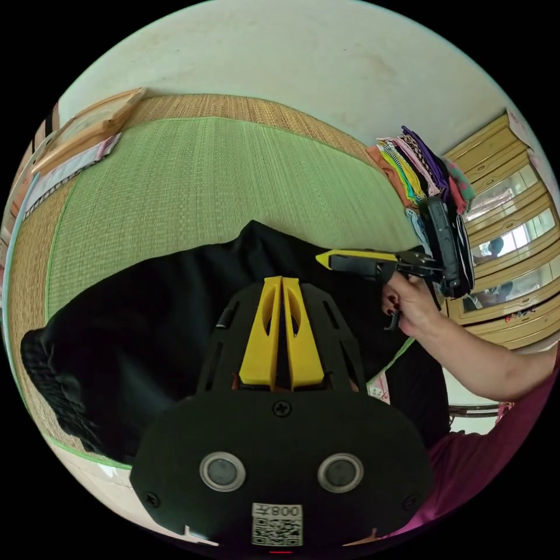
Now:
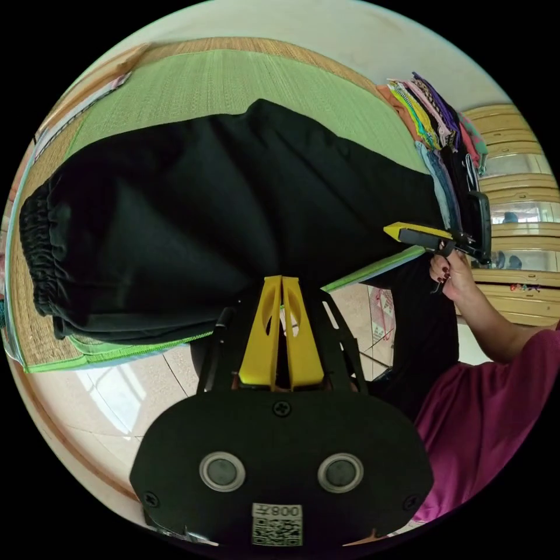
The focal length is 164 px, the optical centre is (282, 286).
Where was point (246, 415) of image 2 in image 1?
on the gripper
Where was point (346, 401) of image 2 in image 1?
on the gripper
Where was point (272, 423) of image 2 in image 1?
on the gripper
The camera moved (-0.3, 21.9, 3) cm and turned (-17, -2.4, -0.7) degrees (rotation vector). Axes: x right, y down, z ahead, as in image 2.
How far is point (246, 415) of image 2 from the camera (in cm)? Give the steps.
Same point in image 1: it moves with the camera, so can't triangulate
Depth ~ 4.5 cm
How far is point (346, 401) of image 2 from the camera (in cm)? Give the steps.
Same point in image 1: it moves with the camera, so can't triangulate
Depth ~ 4.8 cm
